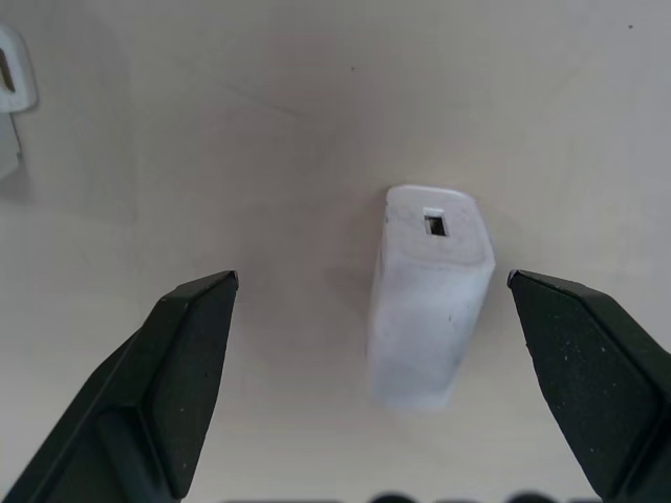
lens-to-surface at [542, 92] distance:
9.1 centimetres.
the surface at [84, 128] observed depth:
10.2 centimetres.
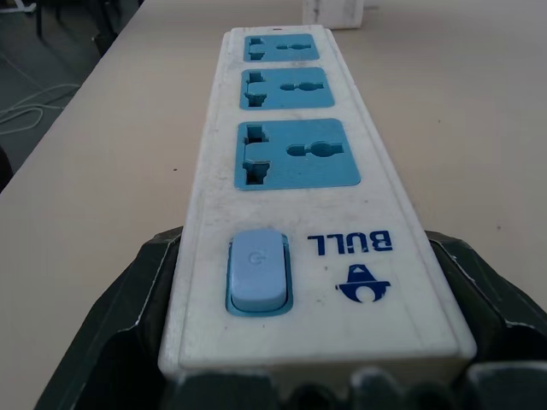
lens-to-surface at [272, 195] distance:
8.3 centimetres.
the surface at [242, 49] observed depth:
14.7 centimetres.
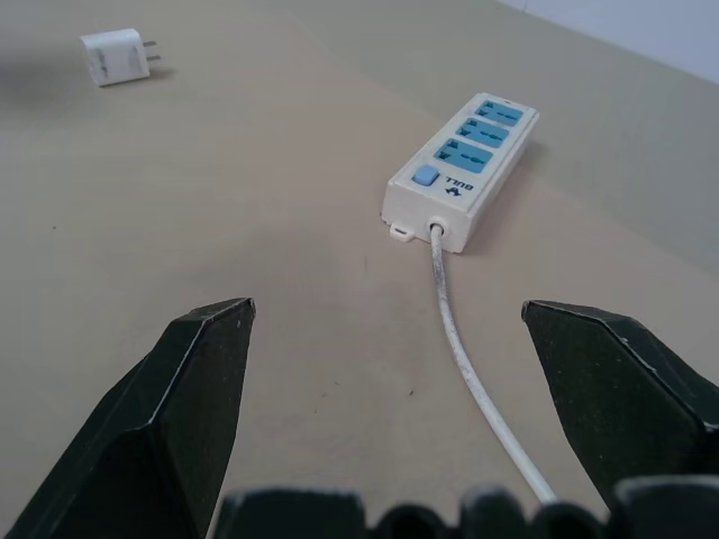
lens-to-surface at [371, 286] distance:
25.2 centimetres.
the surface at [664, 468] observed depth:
6.2 centimetres.
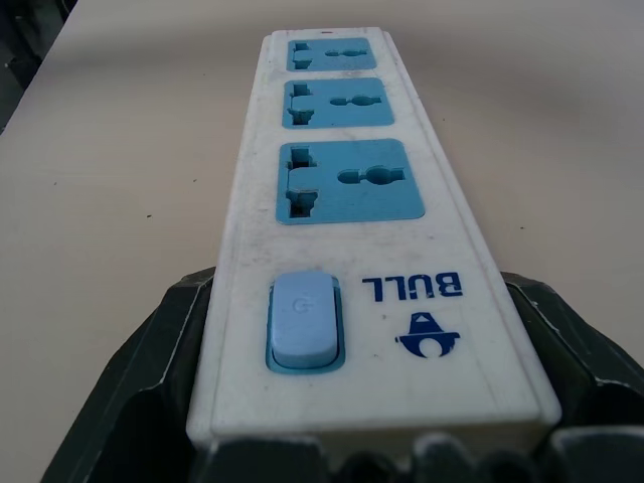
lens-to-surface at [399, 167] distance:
9.8 centimetres.
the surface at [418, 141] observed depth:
10.7 centimetres.
